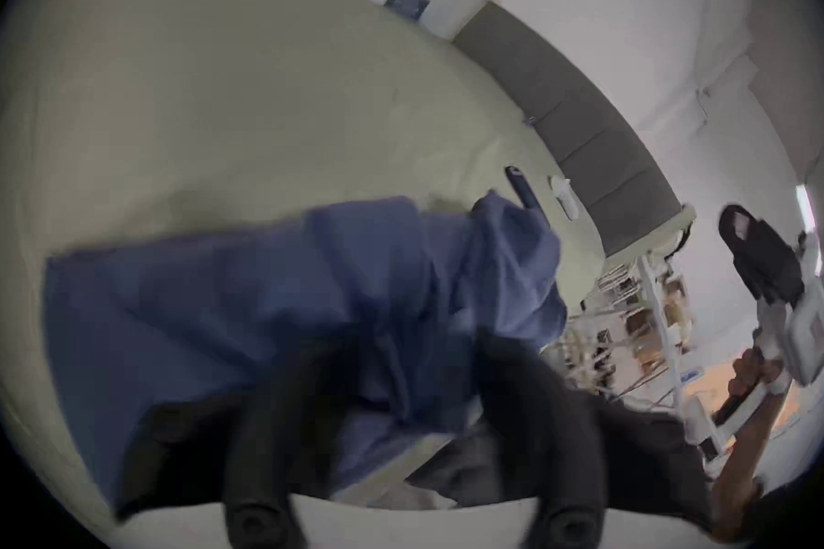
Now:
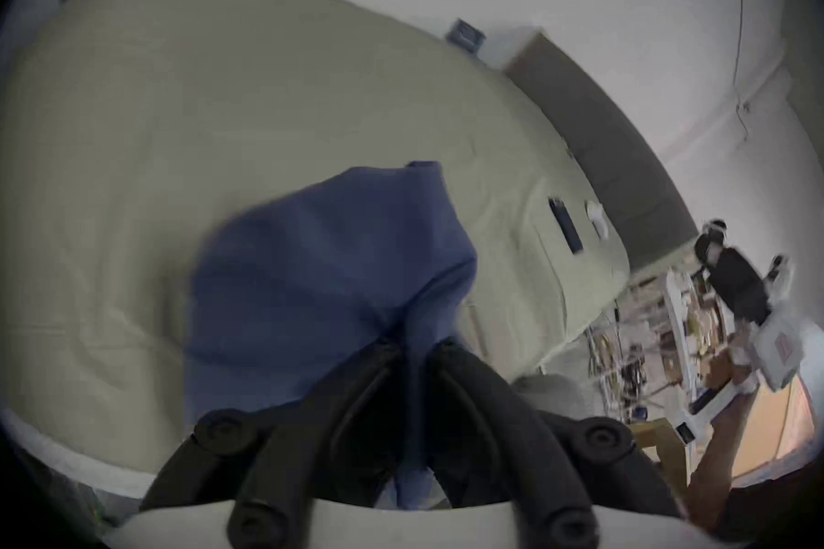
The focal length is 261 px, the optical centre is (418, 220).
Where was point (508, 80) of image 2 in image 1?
[455, 48]
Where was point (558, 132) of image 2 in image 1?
[512, 101]
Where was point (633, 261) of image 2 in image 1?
[607, 244]
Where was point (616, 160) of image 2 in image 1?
[580, 128]
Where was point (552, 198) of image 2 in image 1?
[509, 167]
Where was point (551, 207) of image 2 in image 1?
[508, 175]
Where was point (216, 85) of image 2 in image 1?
out of view
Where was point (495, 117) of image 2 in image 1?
[435, 74]
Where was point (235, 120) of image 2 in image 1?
out of view
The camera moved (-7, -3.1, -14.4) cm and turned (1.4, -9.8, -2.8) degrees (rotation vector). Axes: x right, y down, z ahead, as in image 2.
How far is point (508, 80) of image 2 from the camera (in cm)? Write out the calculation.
Match in image 1: (455, 48)
Lens distortion: too large to triangulate
Depth ≈ 107.2 cm
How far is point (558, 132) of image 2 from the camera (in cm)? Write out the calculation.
Match in image 1: (512, 101)
Lens distortion: too large to triangulate
Depth ≈ 91.2 cm
